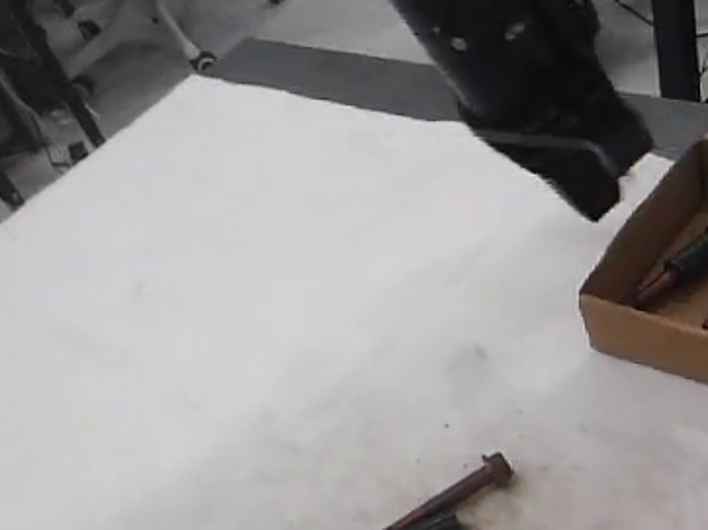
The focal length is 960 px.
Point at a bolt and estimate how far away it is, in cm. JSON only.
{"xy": [497, 472], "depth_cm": 48.3}
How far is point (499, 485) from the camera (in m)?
0.487
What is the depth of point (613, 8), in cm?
225.4
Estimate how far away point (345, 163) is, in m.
0.726
